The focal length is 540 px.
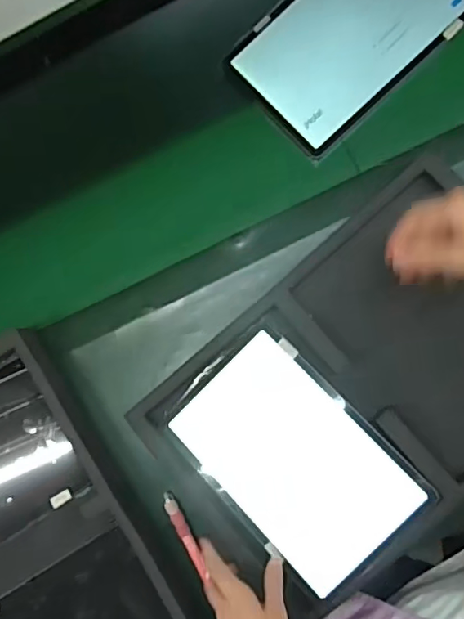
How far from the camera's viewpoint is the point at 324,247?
57.9 cm

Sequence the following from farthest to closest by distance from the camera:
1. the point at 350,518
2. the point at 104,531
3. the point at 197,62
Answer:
the point at 350,518
the point at 197,62
the point at 104,531

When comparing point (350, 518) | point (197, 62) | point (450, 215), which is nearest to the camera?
point (450, 215)

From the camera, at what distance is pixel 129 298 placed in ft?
2.198

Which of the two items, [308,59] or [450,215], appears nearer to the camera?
[450,215]

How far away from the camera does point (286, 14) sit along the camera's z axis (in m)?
0.636

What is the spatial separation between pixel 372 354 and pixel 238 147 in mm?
289

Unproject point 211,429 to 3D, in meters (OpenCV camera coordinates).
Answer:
(-0.035, 0.216, 0.973)

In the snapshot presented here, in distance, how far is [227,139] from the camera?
652 mm

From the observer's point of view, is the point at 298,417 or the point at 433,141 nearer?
the point at 433,141

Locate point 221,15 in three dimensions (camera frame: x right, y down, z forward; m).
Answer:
(-0.011, -0.342, 0.639)

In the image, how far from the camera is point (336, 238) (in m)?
0.578

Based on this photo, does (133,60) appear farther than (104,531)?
Yes

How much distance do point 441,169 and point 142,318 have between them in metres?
0.363

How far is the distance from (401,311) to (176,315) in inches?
9.86

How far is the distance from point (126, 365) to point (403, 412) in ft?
1.028

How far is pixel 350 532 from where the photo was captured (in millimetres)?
903

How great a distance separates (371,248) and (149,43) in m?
0.358

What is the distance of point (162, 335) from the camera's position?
63.5cm

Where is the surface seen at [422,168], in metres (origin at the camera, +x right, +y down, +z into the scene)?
(0.195, -0.143, 0.554)

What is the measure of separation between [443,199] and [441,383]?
209 mm

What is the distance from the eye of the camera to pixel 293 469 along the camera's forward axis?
957 mm

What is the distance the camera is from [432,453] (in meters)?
0.546
